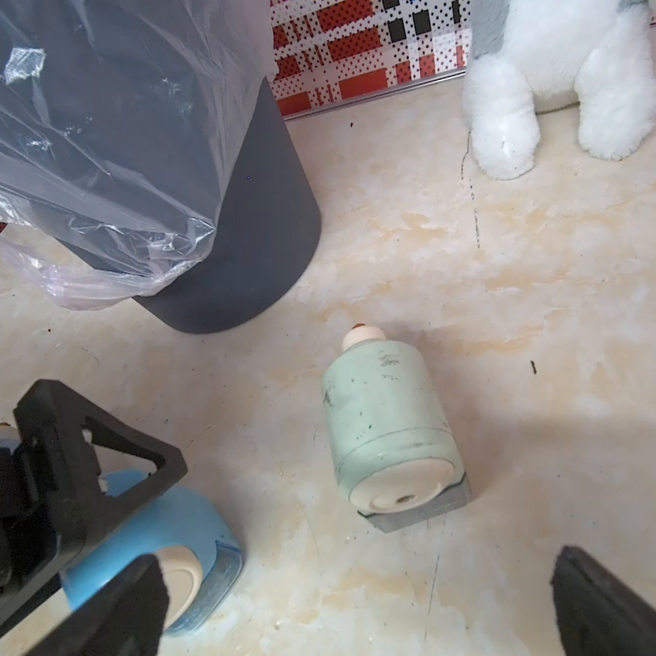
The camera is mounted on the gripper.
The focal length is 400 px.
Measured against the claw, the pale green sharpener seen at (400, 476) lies right.
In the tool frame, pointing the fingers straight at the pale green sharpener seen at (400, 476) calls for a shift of 0.7 inches right and 1.1 inches down.
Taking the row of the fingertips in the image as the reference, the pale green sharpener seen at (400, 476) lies above it.
